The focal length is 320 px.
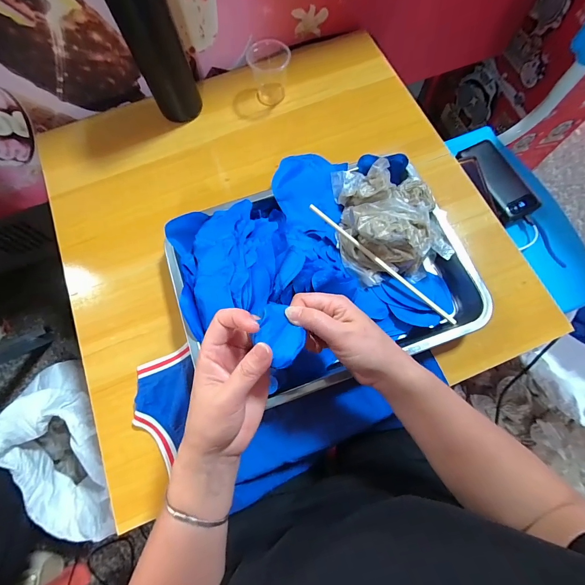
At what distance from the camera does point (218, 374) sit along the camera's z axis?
0.254 m

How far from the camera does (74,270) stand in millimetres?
451

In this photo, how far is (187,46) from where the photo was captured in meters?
0.546

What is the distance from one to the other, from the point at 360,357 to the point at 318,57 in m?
0.637

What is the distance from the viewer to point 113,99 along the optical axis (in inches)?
22.55

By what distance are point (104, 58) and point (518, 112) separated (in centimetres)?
115.3

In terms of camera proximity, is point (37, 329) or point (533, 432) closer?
point (533, 432)

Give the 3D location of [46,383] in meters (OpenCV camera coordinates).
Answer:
(-0.505, 0.187, 0.651)

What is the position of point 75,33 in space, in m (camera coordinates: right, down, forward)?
(-0.321, -0.382, 0.468)

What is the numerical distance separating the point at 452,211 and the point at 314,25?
1.480ft

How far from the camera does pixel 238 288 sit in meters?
0.354

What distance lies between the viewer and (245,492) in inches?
14.80

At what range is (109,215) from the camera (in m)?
0.478

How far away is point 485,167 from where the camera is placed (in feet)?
2.038

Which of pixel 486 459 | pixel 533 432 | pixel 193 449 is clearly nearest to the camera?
pixel 193 449

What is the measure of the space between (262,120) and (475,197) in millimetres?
374

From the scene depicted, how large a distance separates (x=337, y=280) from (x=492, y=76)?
1.170m

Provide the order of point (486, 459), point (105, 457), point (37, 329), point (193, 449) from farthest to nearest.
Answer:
1. point (37, 329)
2. point (105, 457)
3. point (486, 459)
4. point (193, 449)

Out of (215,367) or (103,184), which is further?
(103,184)

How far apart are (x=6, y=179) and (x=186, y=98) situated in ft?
1.346

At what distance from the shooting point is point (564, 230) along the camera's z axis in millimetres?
646

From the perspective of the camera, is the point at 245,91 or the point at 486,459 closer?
the point at 486,459

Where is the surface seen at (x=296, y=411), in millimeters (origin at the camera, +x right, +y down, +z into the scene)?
(5, 145, 386)
